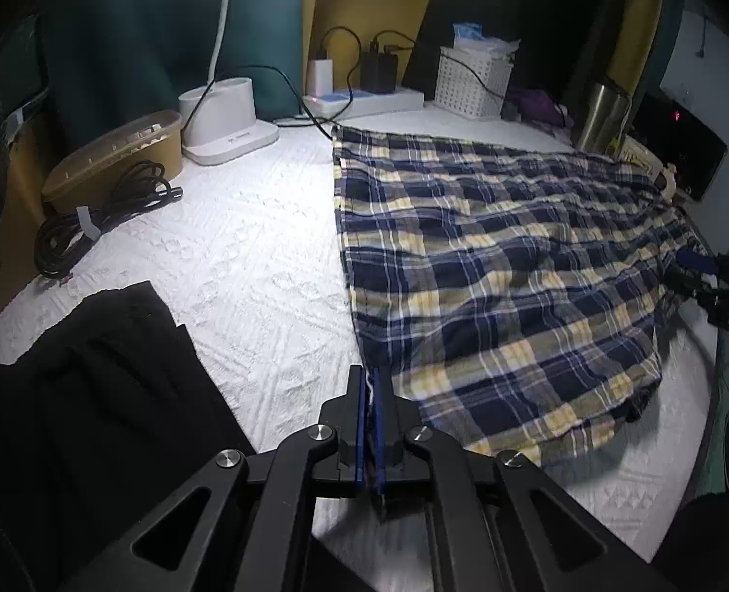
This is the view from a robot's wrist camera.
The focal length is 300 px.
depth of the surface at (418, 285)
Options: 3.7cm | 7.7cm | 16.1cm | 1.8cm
16.1cm
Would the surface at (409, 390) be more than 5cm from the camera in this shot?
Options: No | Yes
Yes
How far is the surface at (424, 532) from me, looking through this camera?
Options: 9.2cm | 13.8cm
9.2cm
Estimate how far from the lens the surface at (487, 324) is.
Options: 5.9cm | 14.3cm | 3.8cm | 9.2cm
14.3cm
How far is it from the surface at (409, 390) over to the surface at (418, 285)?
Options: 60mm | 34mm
60mm
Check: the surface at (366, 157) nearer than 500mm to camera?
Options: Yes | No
Yes
